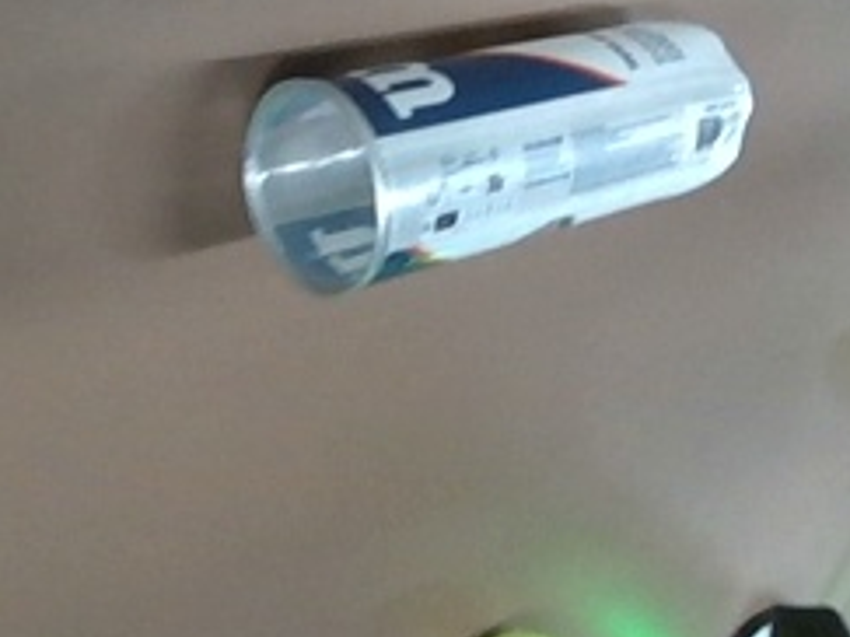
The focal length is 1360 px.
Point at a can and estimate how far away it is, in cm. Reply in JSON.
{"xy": [386, 169], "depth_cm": 43.6}
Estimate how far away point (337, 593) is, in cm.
65.3
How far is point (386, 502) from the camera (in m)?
0.65
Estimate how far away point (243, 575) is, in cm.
59.4
